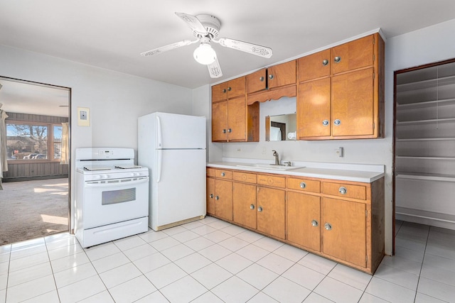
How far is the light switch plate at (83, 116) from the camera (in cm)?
315.2
